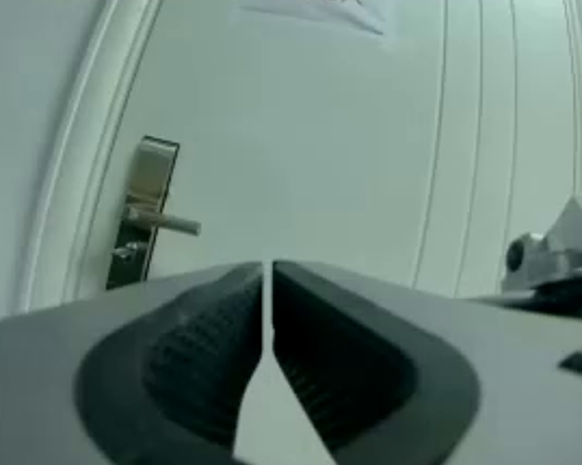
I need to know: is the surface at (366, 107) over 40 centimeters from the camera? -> yes
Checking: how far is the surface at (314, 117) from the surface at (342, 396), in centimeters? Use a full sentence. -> From the surface at (314, 117) to the surface at (342, 396) it is 49.3 centimeters.
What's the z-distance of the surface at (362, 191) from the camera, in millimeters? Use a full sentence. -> In this image, the depth of the surface at (362, 191) is roughly 544 millimeters.
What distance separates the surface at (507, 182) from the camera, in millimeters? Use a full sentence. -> From the lens, the surface at (507, 182) is about 543 millimeters away.
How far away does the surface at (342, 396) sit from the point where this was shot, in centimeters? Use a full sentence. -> Relative to the camera, the surface at (342, 396) sits at a depth of 9.4 centimeters.
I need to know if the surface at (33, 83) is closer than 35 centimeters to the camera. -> no
